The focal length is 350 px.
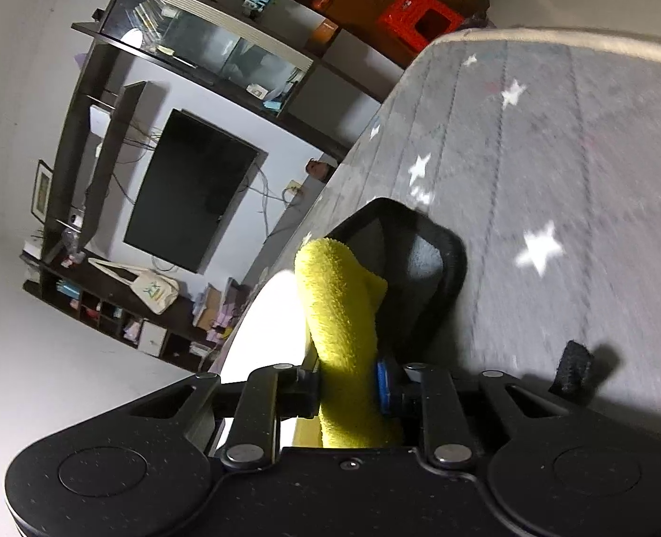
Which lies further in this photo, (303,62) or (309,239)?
(303,62)

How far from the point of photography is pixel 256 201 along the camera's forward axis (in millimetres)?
2179

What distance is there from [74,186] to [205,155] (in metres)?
0.958

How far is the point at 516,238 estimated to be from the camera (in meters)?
0.131

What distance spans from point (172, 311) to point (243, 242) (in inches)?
28.68

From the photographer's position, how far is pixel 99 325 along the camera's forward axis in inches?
85.94

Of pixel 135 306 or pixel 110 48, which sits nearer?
pixel 110 48

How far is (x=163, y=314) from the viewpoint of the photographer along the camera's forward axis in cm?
229.8

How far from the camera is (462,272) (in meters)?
0.151

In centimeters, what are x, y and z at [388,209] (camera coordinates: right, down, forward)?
(3.2, -3.2, 19.2)

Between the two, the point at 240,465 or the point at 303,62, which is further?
the point at 303,62

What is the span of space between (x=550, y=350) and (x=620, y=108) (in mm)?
104

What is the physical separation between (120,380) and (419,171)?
99.02 inches

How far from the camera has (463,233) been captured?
16.2cm

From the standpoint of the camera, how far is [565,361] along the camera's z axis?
8.7 centimetres

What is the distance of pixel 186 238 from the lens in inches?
87.67

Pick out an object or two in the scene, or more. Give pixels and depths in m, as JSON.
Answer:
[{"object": "yellow cloth", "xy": [340, 299], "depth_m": 0.112}, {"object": "bowl", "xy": [265, 319], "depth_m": 0.257}]

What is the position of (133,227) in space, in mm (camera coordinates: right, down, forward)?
(-1341, -272, 2120)
